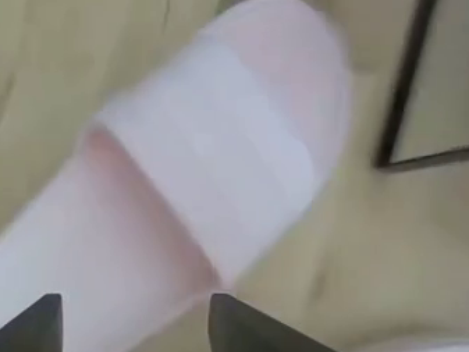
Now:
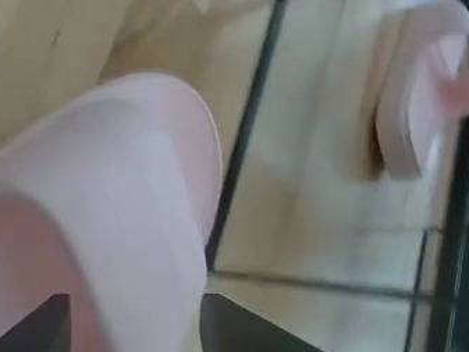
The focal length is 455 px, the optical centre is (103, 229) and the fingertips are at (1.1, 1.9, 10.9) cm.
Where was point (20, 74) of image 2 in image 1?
[143, 43]
